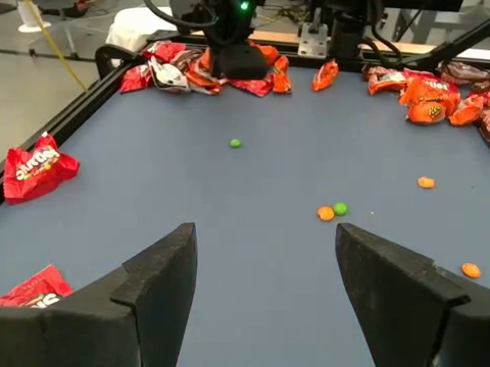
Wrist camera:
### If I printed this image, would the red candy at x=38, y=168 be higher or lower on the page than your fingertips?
higher

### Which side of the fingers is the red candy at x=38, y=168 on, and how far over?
left 0.225 m

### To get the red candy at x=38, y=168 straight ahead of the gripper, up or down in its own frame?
down

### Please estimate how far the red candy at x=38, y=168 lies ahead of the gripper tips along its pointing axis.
about 0.241 m

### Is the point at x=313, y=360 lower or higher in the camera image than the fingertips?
lower

